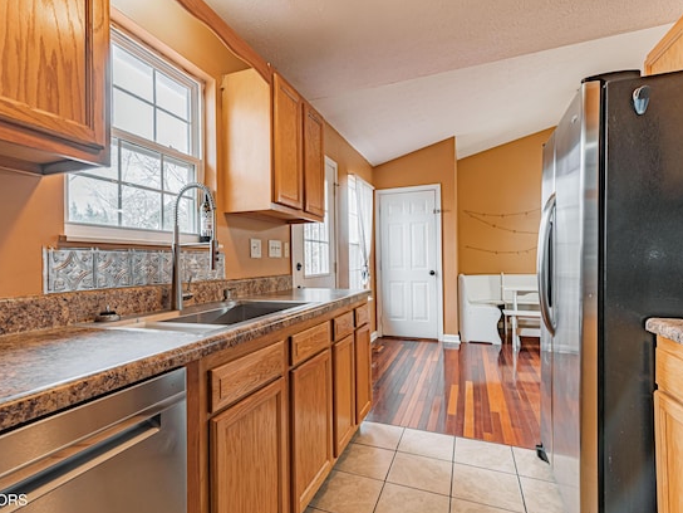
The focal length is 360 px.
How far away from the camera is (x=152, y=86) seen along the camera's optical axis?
64.1 inches

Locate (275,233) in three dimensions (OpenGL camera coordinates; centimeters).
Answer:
(-46, 16, -249)

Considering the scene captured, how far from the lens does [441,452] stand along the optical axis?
214 centimetres

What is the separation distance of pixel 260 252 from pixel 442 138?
3.53 meters

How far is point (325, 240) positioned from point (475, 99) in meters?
2.10

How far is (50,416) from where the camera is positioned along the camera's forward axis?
564 mm

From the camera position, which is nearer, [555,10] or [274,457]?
[274,457]

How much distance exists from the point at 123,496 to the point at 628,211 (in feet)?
5.30

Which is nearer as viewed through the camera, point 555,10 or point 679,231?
point 679,231

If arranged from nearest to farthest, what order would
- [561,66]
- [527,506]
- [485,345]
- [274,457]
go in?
1. [274,457]
2. [527,506]
3. [561,66]
4. [485,345]

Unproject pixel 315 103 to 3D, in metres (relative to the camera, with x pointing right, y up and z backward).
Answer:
(-0.22, 1.28, -3.04)

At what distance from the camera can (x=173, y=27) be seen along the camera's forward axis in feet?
5.45

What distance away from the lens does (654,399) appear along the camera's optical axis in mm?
1238

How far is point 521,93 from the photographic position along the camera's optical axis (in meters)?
3.99

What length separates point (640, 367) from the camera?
1.26 meters

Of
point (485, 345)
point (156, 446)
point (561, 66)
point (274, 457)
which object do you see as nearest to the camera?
point (156, 446)

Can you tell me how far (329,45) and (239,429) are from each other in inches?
76.6

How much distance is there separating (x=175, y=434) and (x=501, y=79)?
389 centimetres

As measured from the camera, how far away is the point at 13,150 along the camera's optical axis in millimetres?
889

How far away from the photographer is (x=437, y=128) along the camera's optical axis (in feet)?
14.5

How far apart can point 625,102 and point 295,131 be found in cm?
150

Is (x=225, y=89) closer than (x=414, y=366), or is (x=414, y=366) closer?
(x=225, y=89)

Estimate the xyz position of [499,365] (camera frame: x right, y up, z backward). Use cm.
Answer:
(163, -113, -392)
